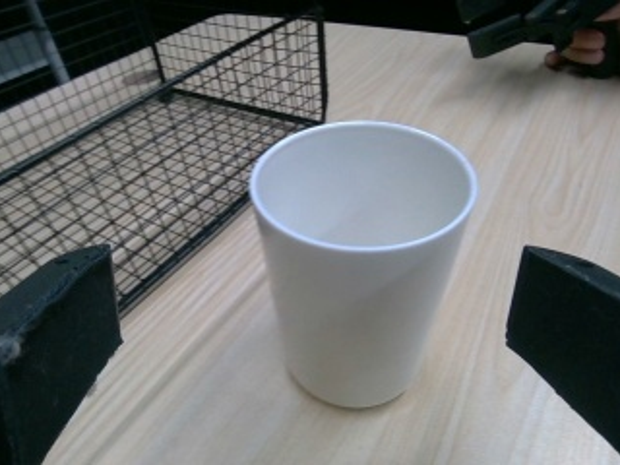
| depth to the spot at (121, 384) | 7.6 inches |
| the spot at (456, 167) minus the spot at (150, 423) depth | -1.3 inches |
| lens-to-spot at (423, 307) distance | 5.5 inches |
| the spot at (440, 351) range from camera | 8.0 inches |
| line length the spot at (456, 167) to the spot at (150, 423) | 6.4 inches |
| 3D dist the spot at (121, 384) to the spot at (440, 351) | 6.0 inches |
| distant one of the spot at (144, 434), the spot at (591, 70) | The spot at (591, 70) |
